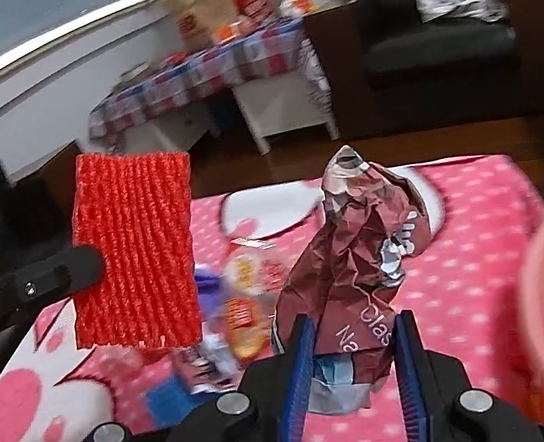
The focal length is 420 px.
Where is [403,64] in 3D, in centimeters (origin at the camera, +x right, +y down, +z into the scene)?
(43.9, -54.7, 131.5)

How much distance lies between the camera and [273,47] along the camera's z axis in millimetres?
1511

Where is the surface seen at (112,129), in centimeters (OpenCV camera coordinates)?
(-87.0, -47.6, 207.0)

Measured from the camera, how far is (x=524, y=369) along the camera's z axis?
18.7 cm

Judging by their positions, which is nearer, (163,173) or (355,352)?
(355,352)

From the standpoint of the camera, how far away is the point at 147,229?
0.179m

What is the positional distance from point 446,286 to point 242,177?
1.578 metres

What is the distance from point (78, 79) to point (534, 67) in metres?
2.148

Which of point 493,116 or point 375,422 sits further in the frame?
point 493,116

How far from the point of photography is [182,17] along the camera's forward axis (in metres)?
1.861

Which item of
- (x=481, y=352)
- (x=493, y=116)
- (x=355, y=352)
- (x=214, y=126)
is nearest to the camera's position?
(x=355, y=352)

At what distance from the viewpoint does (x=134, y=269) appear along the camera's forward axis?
0.179 m

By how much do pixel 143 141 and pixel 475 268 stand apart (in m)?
2.067

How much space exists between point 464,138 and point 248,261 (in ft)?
4.054

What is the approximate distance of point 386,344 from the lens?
11.3 cm

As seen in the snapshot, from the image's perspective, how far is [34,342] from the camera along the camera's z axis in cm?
42.5

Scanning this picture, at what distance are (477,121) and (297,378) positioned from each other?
58.90 inches

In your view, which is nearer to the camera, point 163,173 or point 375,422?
point 163,173

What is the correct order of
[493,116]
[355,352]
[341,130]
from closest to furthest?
1. [355,352]
2. [493,116]
3. [341,130]

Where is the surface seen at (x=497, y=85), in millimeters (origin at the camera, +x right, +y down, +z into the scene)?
(759, -476, 1220)

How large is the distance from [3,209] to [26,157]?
1.690 feet

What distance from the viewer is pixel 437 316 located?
0.238 meters

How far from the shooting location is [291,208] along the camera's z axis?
410 mm
